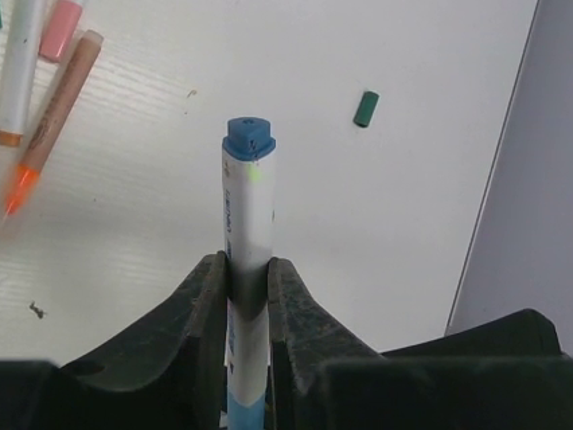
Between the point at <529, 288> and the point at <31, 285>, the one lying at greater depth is the point at <529, 288>.
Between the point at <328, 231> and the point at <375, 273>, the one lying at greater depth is the point at <375, 273>.
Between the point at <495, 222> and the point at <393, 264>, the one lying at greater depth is the point at <495, 222>.
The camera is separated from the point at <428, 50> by 512 millimeters.
